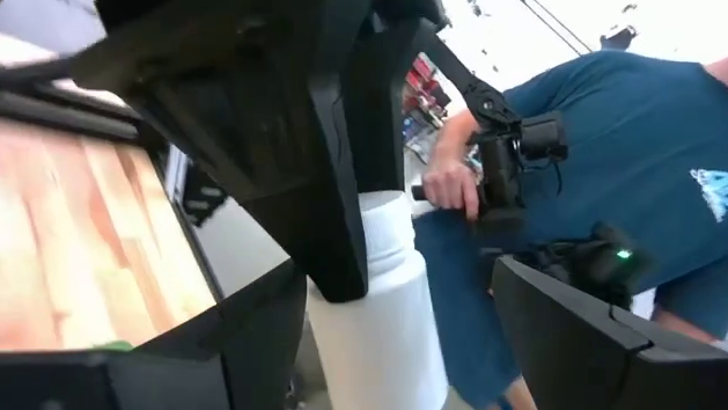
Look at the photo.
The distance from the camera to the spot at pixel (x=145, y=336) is 422 mm.
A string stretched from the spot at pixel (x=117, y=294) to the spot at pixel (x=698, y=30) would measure 3820 mm.
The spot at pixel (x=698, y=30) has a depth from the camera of 2711 mm.
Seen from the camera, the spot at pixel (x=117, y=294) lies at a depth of 430 mm.
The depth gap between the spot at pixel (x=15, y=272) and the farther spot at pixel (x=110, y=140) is 226 mm.
